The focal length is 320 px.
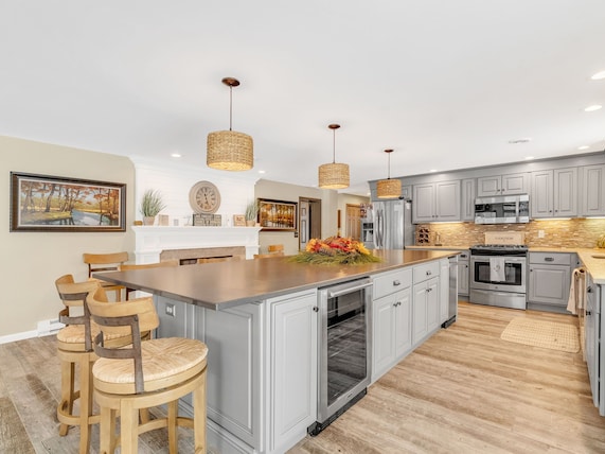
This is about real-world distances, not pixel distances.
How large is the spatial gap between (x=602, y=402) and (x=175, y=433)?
8.30 feet

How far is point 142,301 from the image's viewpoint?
139cm

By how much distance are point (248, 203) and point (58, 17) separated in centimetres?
483

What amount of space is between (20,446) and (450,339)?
12.1ft

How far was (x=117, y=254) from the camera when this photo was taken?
14.8 feet

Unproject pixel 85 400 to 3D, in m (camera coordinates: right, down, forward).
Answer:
(-1.15, 0.92, 1.74)

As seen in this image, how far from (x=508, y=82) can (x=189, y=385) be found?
2.99m

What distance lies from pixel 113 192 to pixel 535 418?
5320mm

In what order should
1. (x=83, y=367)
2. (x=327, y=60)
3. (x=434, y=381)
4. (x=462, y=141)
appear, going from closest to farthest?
1. (x=83, y=367)
2. (x=327, y=60)
3. (x=434, y=381)
4. (x=462, y=141)

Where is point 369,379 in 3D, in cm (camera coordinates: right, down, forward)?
(51, 115, 240)

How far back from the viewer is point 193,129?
12.0ft

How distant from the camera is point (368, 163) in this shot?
5431 mm

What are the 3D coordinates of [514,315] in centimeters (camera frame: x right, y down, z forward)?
(313, 130, 459)

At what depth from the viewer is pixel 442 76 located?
2.39 m

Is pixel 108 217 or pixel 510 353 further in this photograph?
pixel 108 217

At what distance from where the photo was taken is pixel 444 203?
20.1 ft

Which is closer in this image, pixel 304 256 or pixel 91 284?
pixel 91 284

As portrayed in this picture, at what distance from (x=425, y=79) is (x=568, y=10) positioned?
2.99 feet

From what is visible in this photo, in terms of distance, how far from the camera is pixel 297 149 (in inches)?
175

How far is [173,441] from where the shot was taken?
175 cm

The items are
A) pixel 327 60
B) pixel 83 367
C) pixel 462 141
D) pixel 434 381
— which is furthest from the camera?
pixel 462 141

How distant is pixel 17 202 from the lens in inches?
154

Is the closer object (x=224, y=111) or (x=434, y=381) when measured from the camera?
(x=434, y=381)
